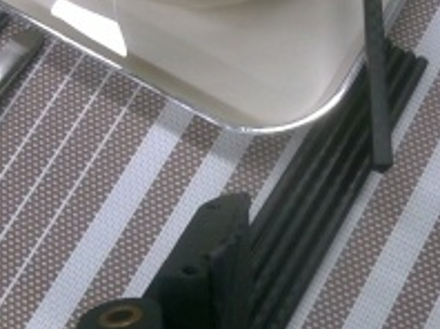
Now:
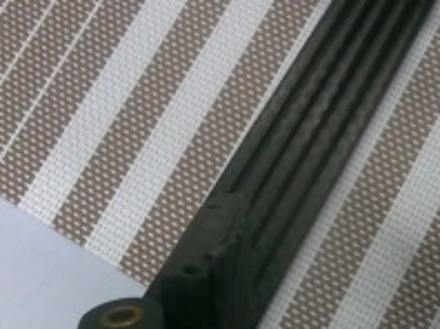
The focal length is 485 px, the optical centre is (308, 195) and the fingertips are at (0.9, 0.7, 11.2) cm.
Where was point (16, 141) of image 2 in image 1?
[10, 294]
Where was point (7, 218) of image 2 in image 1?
out of view
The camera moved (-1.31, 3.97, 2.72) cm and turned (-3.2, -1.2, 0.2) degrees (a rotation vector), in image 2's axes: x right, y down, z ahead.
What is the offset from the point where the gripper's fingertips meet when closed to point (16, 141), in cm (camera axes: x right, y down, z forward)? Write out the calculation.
Same point in image 1: (10, 294)
Lens distortion: small
With the camera's turn undone = (10, 294) rotated by (3.2, 1.2, -0.2) degrees = (27, 266)
Parallax in y = 266 - 141 = 125 px
Pixels from centre = 266 - 195 = 71 px
Depth = (focal length × move down - pixels from centre × move ahead) / parallax = (485 × 3.97 - 71 × 2.72) / 125 = (1925.45 - 193.12) / 125 = 1732.33 / 125 = 13.9 cm
Right of the camera = (x - centre x) × depth / focal length = (16 - 308) × 13.9 / 485 = -8.4 cm
Down from the camera = (y - centre y) × depth / focal length = (141 - 195) × 13.9 / 485 = -1.5 cm
From the fingertips = (right, down, depth) - fingertips = (-8.4, -1.5, 13.9) - (0.9, 0.7, 11.2) = (-9.3, -2.2, 2.7) cm
Would the fingertips close on that exact spot? no
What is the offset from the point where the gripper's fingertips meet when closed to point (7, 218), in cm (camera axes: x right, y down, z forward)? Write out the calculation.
Same point in image 1: out of view, so can't triangulate
Depth ≈ 13.3 cm
Right of the camera = (x - centre x) × depth / focal length = (7 - 308) × 13.3 / 485 = -8.3 cm
Down from the camera = (y - centre y) × depth / focal length = (218 - 195) × 13.3 / 485 = 0.6 cm
From the fingertips = (right, down, depth) - fingertips = (-8.3, 0.6, 13.3) - (0.9, 0.7, 11.2) = (-9.2, -0.1, 2.1) cm
Would the fingertips close on that exact spot? no
